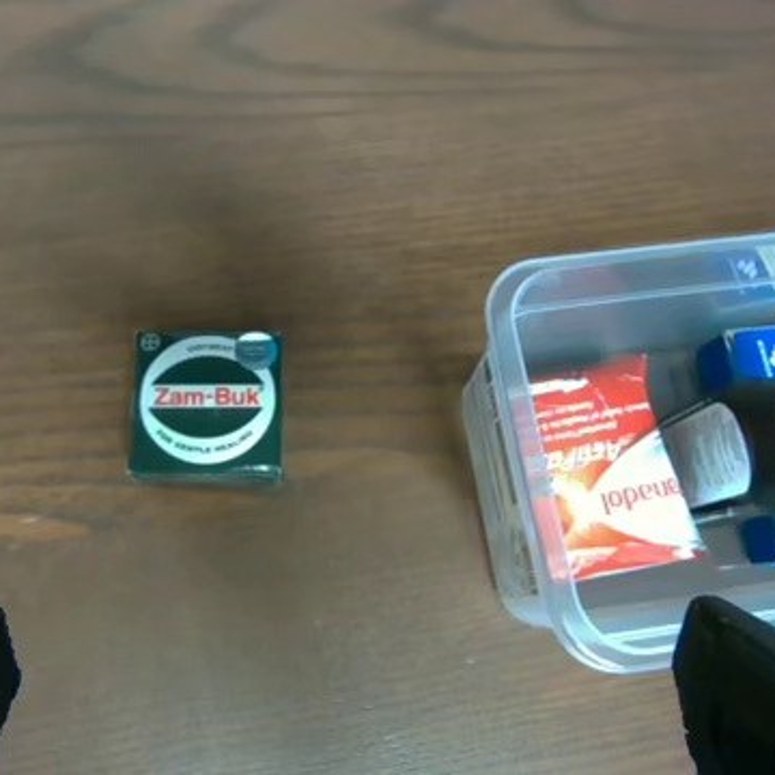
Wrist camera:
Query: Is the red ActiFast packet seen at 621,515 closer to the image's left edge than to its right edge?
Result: No
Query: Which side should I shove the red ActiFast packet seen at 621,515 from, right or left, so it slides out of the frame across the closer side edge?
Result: Left
